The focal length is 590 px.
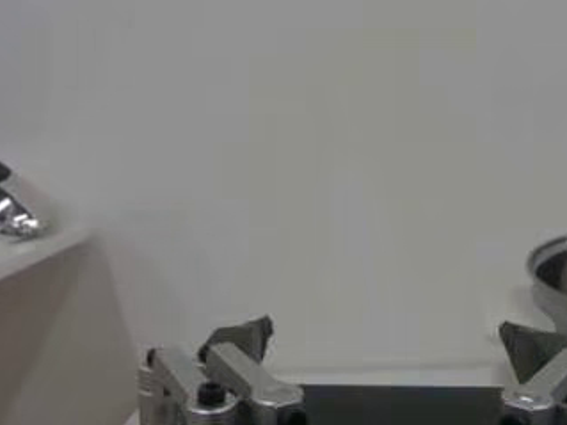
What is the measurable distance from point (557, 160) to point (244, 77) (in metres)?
0.40

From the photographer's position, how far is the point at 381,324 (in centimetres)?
75.0

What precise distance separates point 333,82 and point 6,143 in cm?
43.2

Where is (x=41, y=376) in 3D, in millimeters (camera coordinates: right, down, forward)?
(-322, 220, 853)

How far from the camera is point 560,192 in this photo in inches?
26.64

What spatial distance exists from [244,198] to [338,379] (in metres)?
0.26

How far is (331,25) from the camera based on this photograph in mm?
694

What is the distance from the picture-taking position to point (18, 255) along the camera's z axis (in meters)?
0.65

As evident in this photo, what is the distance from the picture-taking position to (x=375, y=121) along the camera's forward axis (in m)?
0.70

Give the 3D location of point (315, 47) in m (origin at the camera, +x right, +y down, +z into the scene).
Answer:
(0.040, -0.200, 0.703)

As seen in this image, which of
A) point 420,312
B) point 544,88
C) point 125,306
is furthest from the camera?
point 125,306

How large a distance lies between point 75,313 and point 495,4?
26.28 inches

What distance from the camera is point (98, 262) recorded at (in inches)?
31.85

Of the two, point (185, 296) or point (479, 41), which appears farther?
point (185, 296)

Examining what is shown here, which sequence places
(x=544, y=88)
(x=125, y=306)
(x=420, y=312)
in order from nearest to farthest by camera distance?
1. (x=544, y=88)
2. (x=420, y=312)
3. (x=125, y=306)

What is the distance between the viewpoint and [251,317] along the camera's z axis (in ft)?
2.57

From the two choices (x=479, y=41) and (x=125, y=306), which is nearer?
(x=479, y=41)

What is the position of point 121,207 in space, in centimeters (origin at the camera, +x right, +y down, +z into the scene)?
(-20.4, -0.8, 78.8)

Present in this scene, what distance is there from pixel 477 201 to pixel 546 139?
0.11 metres

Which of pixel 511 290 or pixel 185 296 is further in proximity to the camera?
pixel 185 296

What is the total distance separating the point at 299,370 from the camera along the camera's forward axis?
767 mm

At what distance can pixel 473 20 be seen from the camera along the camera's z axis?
66.1cm

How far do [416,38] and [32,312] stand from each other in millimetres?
617
